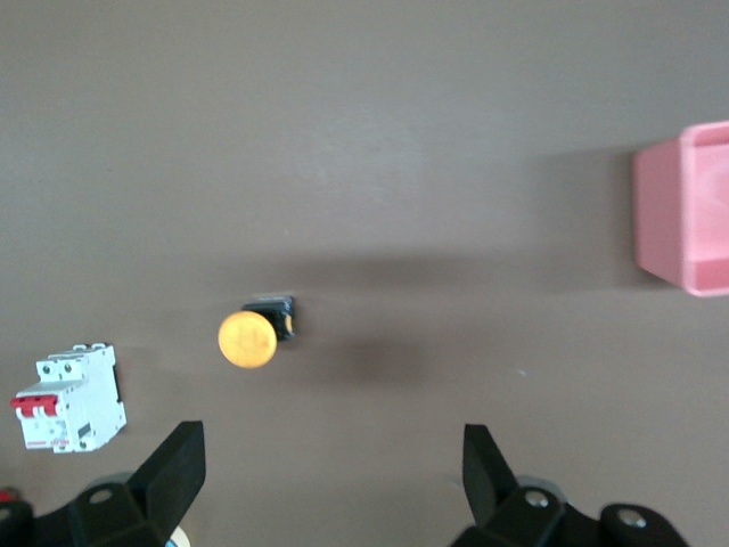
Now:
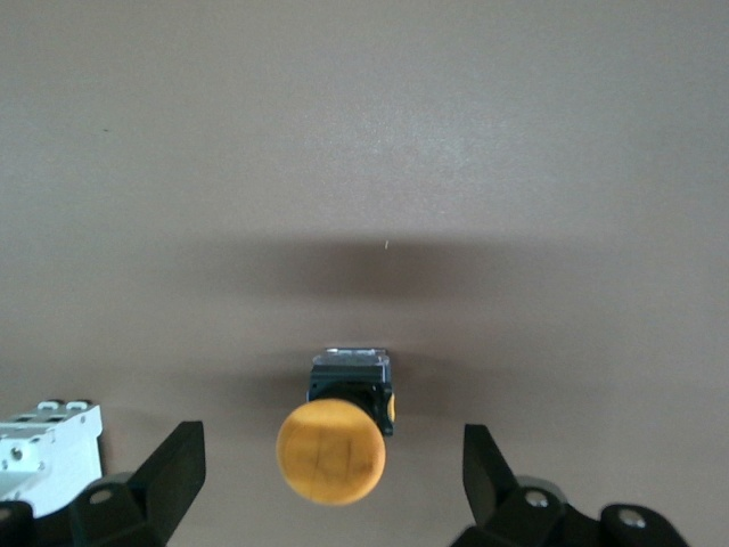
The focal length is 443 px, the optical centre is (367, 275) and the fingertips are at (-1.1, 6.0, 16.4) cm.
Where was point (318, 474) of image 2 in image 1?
[240, 349]
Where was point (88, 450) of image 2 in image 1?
[108, 374]
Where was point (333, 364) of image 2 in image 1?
[255, 303]
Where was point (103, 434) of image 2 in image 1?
[116, 365]
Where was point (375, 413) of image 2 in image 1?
[276, 325]
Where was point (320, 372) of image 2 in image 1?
[247, 306]
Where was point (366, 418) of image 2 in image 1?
[265, 321]
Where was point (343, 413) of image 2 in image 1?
[252, 317]
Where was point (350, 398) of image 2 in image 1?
[259, 313]
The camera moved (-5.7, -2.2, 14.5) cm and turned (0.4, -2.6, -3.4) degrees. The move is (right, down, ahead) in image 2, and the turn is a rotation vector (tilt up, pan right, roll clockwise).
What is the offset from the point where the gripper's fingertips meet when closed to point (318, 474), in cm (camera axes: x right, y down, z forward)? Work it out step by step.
Same point in image 1: (240, 349)
Lens distortion: small
Without the rotation = (240, 349) rotated by (-0.4, 2.6, 3.4) degrees = (257, 344)
Shift in y = 344 - 474 = -130 px
Pixels from centre = 344 - 275 = 69 px
Depth = (focal length * move down - pixels from centre * move ahead) / shift = (443 * (-2.2) - 69 * 14.5) / (-130) = (-974.6 - 1000.5) / (-130) = -1975.1 / (-130) = 15.2 cm
Right of the camera = (x - centre x) * depth / focal length = (318 - 367) * 15.2 / 443 = -1.7 cm
Down from the camera = (y - centre y) * depth / focal length = (474 - 275) * 15.2 / 443 = 6.8 cm
From the fingertips = (right, down, depth) - fingertips = (-1.7, 6.8, 15.2) - (-1.1, 6.0, 16.4) = (-0.6, 0.8, -1.2) cm
Between the fingers? yes
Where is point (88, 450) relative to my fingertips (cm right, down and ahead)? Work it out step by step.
Same point in image 1: (108, 374)
Lens distortion: small
Without the rotation = (108, 374) rotated by (-0.4, 2.6, 3.4) degrees = (129, 360)
Shift in y = 360 - 450 = -90 px
Pixels from centre = 360 - 275 = 85 px
Depth = (focal length * move down - pixels from centre * move ahead) / shift = (443 * (-2.2) - 85 * 14.5) / (-90) = (-974.6 - 1232.5) / (-90) = -2207.1 / (-90) = 24.5 cm
Right of the camera ≈ -15.7 cm
Down from the camera ≈ 9.8 cm
From the fingertips = (right, down, depth) - fingertips = (-15.7, 9.8, 24.5) - (-1.1, 6.0, 16.4) = (-14.6, 3.8, 8.1) cm
Between the fingers? no
